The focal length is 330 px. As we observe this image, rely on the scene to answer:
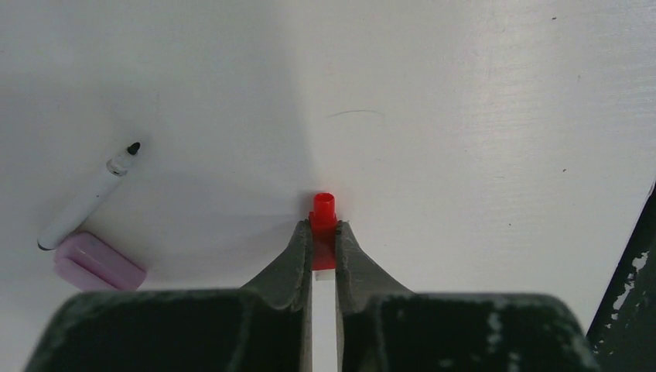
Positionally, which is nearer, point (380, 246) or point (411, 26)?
point (411, 26)

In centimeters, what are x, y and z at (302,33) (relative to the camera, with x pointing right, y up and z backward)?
(-0.9, 5.2, -11.2)

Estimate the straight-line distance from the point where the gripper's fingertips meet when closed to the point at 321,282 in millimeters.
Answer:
40

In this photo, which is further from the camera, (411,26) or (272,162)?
(272,162)

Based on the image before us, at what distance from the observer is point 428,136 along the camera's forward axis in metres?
0.13

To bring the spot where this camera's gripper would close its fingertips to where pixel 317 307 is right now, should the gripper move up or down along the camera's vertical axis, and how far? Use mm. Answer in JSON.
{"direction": "down", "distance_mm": 49}

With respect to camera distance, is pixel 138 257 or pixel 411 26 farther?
pixel 138 257

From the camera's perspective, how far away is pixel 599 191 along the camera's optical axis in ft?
0.45

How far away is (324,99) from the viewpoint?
123mm

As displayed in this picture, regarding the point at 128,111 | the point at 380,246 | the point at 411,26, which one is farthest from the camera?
the point at 380,246

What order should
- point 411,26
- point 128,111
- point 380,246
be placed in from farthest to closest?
point 380,246, point 128,111, point 411,26

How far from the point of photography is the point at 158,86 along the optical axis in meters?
0.12

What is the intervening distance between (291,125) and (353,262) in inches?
2.40

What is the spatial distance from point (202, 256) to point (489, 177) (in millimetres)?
141

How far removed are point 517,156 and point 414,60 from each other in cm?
5.7

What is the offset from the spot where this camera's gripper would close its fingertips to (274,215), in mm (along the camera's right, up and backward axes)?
(-24, 5, -4)

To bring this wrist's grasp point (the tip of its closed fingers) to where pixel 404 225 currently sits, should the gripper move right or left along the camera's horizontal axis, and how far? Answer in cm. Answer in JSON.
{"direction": "right", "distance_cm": 3.6}

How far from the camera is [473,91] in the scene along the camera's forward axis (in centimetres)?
11.8

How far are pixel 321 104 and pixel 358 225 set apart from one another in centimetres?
5.9

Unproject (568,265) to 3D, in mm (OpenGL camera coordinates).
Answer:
(115, -37, -158)

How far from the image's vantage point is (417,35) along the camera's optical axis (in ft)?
0.36

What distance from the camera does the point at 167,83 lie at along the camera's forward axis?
0.12m

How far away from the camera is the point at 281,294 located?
0.07 meters

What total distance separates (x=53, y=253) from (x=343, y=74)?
0.18 m

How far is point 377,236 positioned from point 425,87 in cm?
7.1

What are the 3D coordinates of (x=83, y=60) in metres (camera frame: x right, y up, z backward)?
(-0.091, 0.047, -0.121)

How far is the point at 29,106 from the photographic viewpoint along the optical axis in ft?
0.43
